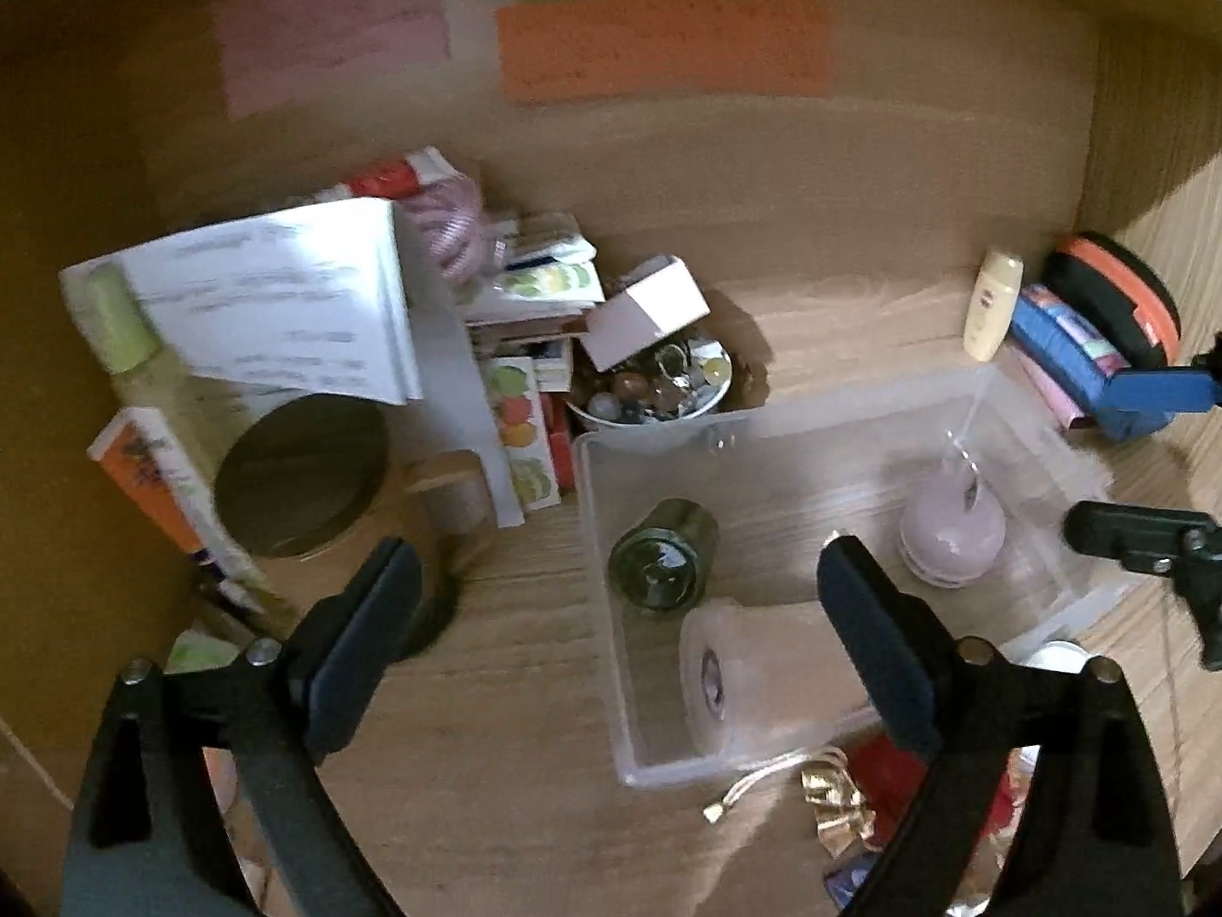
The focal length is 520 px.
(1) Would sliding the round lilac candle a little leftward in the image bring it nearer to the dark lid?
Solution: Yes
(2) Scanning this photo from bottom to top, which of the dark lid or the cream bottle at (991, 304) do you reach last?
Solution: The cream bottle
(3) Would moving the gripper rightward in the image take it from the cream bottle at (991, 304) toward the dark green bottle at (664, 560)?
Solution: No
(4) If the dark green bottle at (664, 560) is handed over to where the cream bottle at (991, 304) sits, which way does it travel in the image, right or left?
Solution: Right
(5) Dragging both straight at the camera, does the cream bottle at (991, 304) reach it before the dark green bottle at (664, 560)?
Solution: No
(6) If this image were rotated 180 degrees, on which side of the round lilac candle would the dark lid be, right or left?
Solution: Right
